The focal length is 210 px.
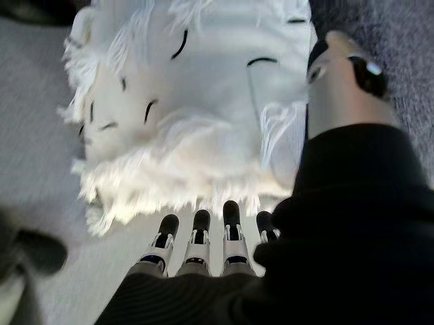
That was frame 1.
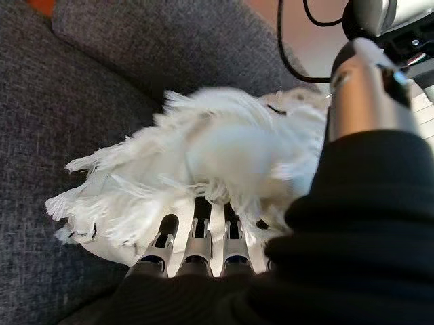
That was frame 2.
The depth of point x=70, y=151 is 26.7 cm.
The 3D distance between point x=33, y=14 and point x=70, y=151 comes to 23.5 cm.
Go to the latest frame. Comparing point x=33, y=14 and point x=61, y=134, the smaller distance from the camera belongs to point x=61, y=134.
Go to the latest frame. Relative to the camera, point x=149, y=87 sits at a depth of 50.0 cm.
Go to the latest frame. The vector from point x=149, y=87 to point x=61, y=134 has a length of 27.9 cm.
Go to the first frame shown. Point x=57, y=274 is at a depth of 23.3 cm.
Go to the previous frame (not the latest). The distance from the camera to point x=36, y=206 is 23.5 cm.
